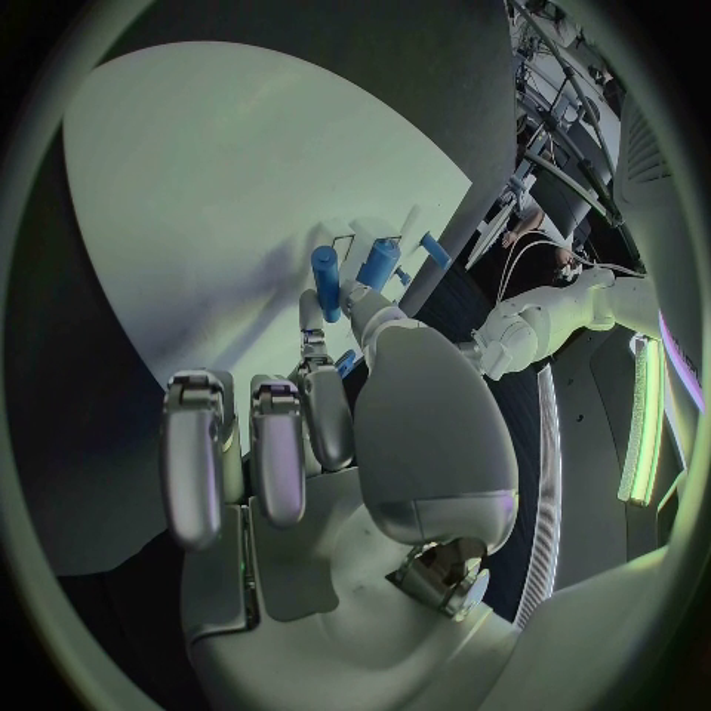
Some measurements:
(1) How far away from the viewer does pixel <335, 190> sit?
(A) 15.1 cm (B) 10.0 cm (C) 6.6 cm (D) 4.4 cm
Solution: B
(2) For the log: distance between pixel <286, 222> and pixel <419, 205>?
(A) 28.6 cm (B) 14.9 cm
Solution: B
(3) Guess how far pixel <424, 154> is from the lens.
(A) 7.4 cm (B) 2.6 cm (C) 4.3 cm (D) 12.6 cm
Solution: D
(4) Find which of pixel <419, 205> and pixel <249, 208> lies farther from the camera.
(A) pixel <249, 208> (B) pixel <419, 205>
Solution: B
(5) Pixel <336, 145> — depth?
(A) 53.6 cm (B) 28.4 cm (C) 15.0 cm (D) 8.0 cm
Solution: D
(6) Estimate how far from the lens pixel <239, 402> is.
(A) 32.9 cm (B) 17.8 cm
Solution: B
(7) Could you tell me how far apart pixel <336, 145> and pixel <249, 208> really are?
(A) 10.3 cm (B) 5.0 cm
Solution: B
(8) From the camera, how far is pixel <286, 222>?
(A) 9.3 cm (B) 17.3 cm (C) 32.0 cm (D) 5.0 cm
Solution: A
